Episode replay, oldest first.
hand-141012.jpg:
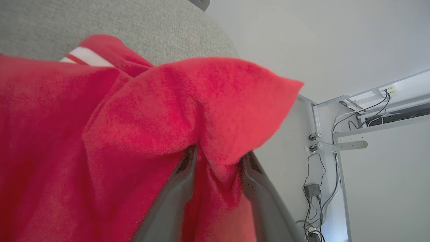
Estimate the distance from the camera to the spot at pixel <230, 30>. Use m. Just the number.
0.507
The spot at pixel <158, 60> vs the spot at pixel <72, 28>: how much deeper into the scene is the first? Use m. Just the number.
0.049
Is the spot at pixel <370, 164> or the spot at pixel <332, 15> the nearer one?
spot at pixel <332, 15>
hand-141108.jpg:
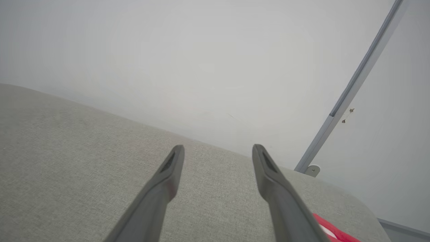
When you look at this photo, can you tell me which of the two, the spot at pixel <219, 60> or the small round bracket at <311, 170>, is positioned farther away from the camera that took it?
small round bracket at <311, 170>
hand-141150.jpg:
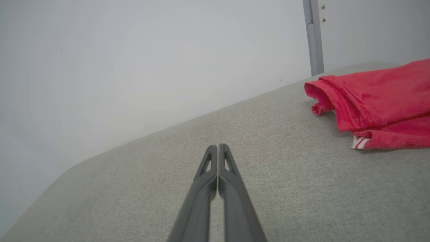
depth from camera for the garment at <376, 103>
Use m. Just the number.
0.199
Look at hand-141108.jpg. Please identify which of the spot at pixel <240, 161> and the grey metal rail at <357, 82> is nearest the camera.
spot at pixel <240, 161>
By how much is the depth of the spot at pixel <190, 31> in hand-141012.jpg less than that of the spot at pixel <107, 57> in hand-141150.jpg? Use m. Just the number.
0.317
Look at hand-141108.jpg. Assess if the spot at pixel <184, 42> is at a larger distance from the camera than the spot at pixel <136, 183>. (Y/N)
Y
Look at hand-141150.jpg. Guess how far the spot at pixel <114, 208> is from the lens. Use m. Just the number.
0.272
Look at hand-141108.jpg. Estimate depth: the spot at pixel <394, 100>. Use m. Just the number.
0.438
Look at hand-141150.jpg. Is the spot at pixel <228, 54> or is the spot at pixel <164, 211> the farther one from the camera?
spot at pixel <228, 54>
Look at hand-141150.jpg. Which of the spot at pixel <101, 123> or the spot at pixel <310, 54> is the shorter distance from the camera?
spot at pixel <310, 54>
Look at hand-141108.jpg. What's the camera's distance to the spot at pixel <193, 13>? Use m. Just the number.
0.427
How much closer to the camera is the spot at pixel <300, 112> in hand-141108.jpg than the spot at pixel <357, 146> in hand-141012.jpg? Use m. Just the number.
0.262
